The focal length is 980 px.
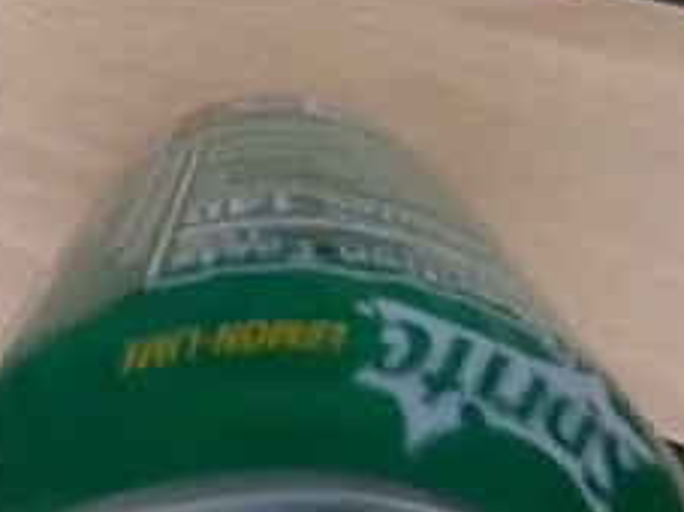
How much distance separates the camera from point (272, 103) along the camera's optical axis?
0.523 feet

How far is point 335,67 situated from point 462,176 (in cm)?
2.9

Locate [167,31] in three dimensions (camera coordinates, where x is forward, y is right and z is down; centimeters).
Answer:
(16.0, -2.9, -3.7)

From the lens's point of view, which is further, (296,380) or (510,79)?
(510,79)

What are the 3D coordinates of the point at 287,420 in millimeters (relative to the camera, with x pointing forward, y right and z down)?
(62, -4, 10)

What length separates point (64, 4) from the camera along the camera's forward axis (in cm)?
15.7

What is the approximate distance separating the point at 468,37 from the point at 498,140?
0.02 meters

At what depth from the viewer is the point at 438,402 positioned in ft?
0.22

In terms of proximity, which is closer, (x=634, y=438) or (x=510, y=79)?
(x=634, y=438)

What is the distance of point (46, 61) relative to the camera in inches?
6.29

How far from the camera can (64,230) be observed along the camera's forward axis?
16.8 centimetres

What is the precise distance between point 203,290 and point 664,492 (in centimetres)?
3.8

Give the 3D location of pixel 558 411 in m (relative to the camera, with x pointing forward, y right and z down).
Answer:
(0.073, 0.015, 0.011)

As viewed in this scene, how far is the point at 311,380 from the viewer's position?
64 mm

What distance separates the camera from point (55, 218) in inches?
6.59

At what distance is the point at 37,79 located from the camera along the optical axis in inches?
6.32

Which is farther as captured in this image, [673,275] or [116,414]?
[673,275]

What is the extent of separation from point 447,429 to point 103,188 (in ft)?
0.37

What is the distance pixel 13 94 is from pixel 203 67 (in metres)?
0.03

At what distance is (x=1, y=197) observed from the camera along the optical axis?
0.17 metres
